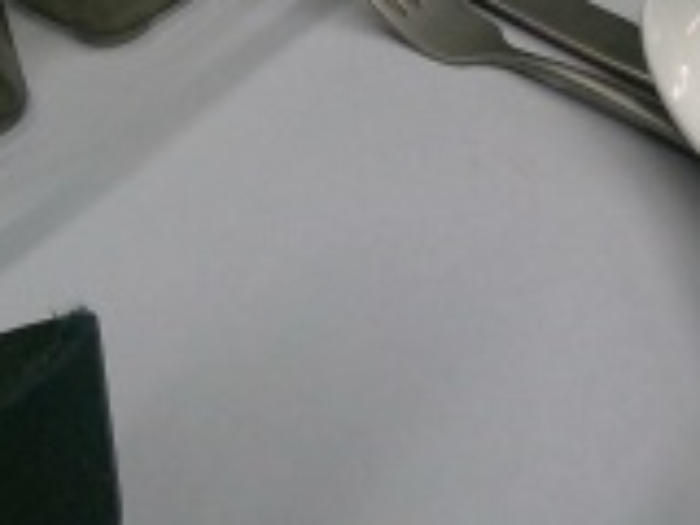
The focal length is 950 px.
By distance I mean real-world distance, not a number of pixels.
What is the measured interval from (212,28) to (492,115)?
0.076 m

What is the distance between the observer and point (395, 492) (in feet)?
0.535

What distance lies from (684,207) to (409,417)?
85 millimetres

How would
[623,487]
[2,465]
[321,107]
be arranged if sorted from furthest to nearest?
[321,107] → [623,487] → [2,465]

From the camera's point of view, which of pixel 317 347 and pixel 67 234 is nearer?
pixel 317 347

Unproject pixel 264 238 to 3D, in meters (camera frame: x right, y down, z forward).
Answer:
(-0.017, -0.005, 0.204)

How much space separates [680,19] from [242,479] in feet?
0.466

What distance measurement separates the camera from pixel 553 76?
9.32 inches

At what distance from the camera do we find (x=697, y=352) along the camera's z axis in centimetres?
18.2

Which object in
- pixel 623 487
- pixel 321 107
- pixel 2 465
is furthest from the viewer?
pixel 321 107

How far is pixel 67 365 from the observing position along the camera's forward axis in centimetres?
8.3

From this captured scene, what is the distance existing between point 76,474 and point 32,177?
0.473ft

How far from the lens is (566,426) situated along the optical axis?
171 millimetres

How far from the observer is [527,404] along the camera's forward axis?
6.88 inches

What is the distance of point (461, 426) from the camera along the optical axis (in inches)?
6.76

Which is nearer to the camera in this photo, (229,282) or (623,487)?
(623,487)

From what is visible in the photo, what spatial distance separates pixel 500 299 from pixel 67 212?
0.092 meters

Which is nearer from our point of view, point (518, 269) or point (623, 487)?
point (623, 487)

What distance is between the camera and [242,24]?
25.3 cm

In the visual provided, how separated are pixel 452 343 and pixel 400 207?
39 mm

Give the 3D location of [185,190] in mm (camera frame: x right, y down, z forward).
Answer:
(-34, -15, 213)

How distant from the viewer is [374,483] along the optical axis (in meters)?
0.165

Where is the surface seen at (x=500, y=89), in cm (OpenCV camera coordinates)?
(3.9, -4.3, 23.7)
